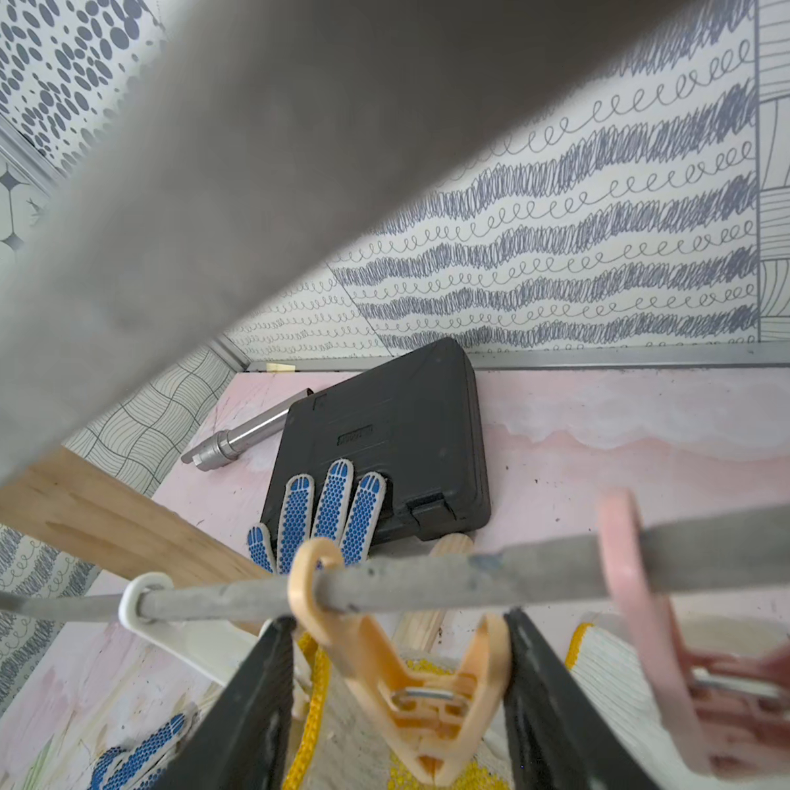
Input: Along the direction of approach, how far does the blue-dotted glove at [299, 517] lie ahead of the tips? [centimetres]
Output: About 25.5 cm, forward only.
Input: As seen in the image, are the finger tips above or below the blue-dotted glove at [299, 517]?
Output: In the image, the finger tips are below the blue-dotted glove at [299, 517].
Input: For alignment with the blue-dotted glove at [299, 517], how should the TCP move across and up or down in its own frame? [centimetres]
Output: Shift 8.9 cm to the left and 19.8 cm down.
